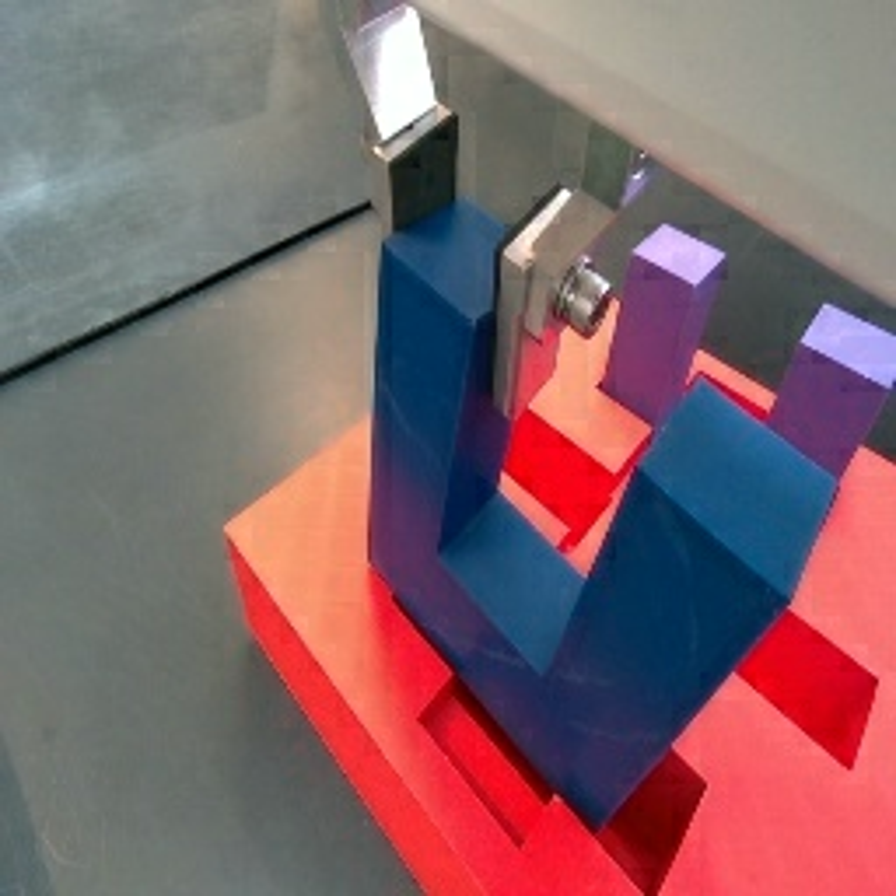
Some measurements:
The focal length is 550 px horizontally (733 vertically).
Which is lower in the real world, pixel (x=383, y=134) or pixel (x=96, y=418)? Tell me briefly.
Pixel (x=96, y=418) is lower.
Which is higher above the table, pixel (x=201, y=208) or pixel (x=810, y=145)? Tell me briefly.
It's pixel (x=810, y=145).
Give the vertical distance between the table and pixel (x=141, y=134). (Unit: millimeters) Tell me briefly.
Its height is 67 millimetres.
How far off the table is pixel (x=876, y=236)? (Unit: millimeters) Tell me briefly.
Its height is 190 millimetres.
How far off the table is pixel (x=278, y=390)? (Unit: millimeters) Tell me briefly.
Its height is 0 millimetres.
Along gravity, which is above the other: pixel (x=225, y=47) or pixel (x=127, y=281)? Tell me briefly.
Pixel (x=225, y=47) is higher.
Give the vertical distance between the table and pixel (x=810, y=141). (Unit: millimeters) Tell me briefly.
Its height is 195 millimetres.
